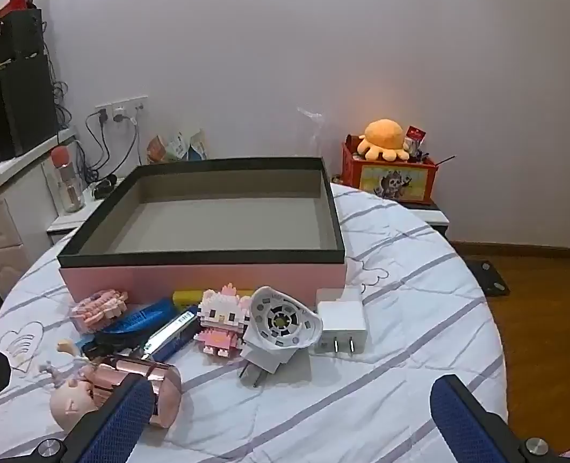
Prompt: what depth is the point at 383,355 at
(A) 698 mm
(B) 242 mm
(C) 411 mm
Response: B

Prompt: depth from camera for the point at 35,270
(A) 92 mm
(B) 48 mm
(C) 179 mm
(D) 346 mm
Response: D

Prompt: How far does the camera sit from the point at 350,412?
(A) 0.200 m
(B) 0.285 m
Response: A

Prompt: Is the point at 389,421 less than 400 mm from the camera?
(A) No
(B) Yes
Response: B

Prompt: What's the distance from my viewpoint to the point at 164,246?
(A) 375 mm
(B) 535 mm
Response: A

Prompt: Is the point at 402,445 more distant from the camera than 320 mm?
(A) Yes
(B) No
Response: B

